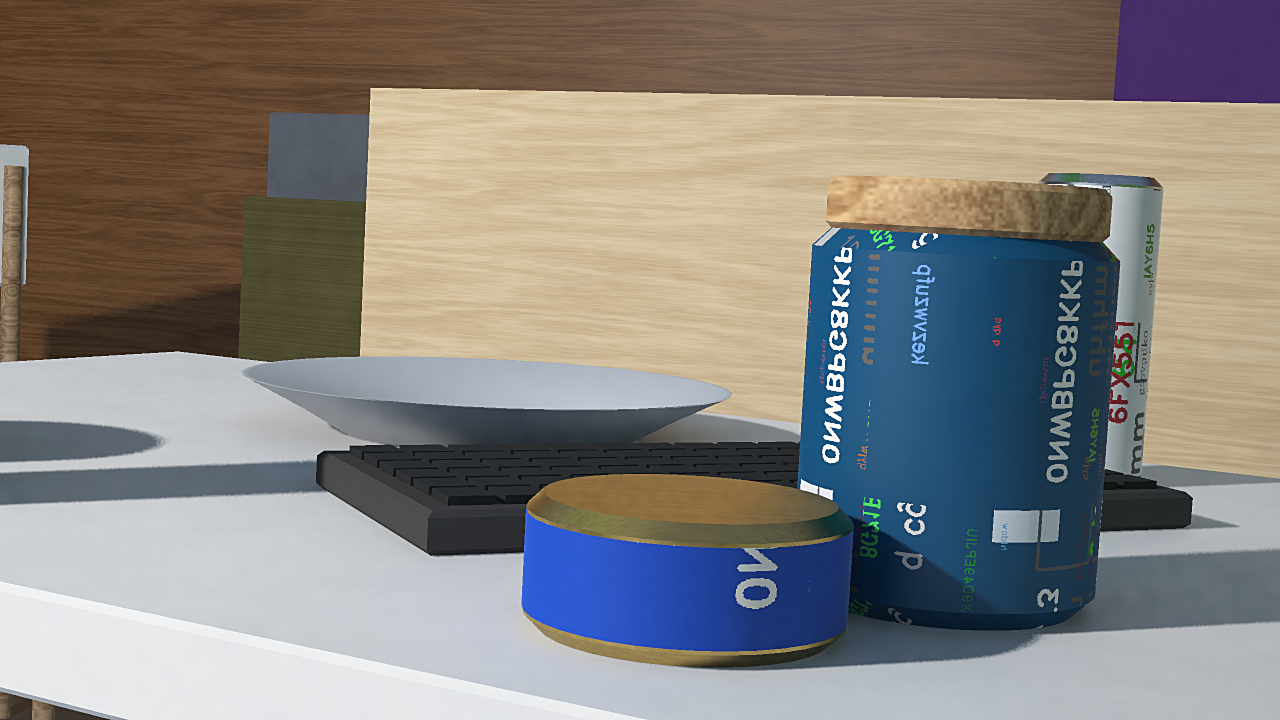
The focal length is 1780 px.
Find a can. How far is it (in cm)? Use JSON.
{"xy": [687, 569], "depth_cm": 42.4}
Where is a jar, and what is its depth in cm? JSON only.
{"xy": [962, 395], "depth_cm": 47.3}
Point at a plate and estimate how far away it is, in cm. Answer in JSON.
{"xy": [484, 391], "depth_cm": 92.3}
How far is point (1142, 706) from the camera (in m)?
0.416
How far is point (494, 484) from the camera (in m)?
0.583
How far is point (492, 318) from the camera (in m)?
1.289
